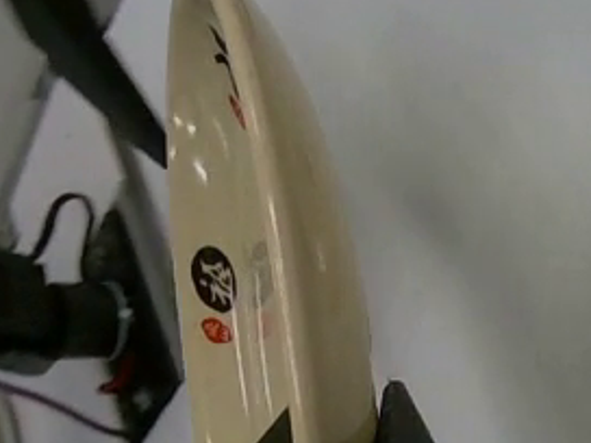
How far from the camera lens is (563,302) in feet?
1.22

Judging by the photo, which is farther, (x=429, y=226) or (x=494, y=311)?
(x=429, y=226)

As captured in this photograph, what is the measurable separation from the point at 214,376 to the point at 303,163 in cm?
12.7

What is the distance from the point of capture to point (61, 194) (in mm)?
854

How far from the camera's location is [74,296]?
26.99 inches

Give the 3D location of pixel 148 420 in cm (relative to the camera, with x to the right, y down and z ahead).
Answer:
(-11.6, 15.9, 68.4)

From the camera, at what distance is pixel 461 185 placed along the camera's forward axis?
43.0 centimetres

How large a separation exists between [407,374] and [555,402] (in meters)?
0.10

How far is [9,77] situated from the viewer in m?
0.92

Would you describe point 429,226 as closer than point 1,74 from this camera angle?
Yes

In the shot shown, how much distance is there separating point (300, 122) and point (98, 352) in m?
0.61

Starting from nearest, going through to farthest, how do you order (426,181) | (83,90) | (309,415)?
(309,415), (83,90), (426,181)

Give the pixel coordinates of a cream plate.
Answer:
[255, 203]

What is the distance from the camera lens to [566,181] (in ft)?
1.24

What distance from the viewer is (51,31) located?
26.9 centimetres

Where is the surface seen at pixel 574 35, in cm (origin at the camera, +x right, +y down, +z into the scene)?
(12.6, -8.4, 38.1)

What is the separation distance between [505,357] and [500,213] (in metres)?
0.07

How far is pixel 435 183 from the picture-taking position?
17.60 inches
